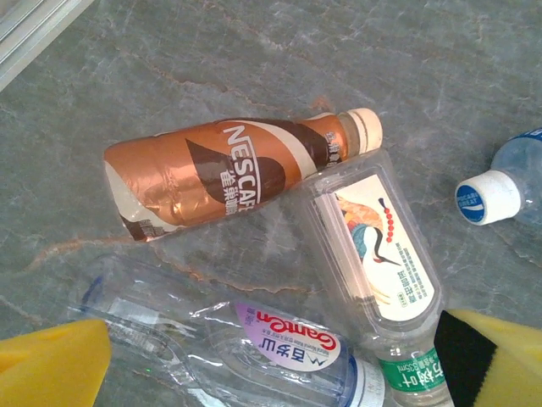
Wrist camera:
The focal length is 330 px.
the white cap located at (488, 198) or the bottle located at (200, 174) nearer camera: The bottle
